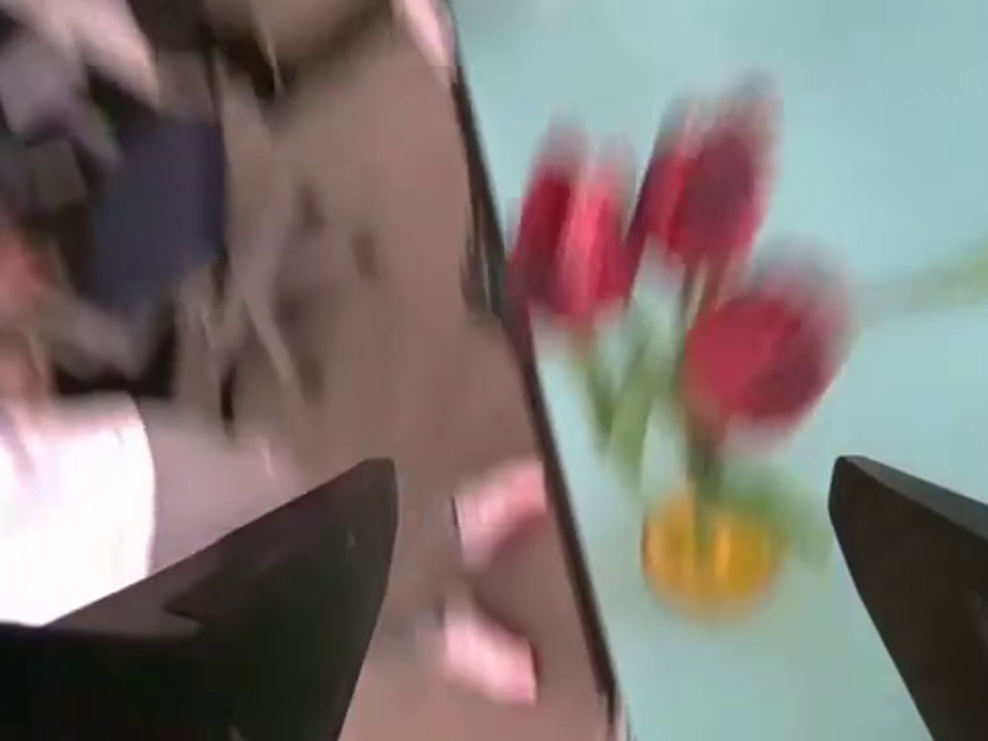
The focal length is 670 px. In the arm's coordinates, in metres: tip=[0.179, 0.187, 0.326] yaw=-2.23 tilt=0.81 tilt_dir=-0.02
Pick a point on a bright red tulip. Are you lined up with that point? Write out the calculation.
Bright red tulip: pixel (575, 260)
Where the gripper would land, going straight down: (891, 531)
Offset right in the image ≈ -0.030 m
Offset up in the image ≈ 0.059 m
Image right, in the arm's axes = (cos(yaw), sin(yaw)) = (cos(-2.23), sin(-2.23)) = (-0.612, -0.790)
Image up, in the arm's axes = (-sin(yaw), cos(yaw)) = (0.790, -0.612)
Move = offset right * image right + offset up * image up = -0.030 * (-0.612, -0.790) + 0.059 * (0.790, -0.612) = (0.065, -0.012) m
Goal = tip + move = (0.179, 0.187) + (0.065, -0.012) = (0.244, 0.175) m
Length of the move = sqrt(0.065^2 + (-0.012)^2) = 0.066 m
Lined up (within 0.02 m)? 0.066 >= 0.02, so no
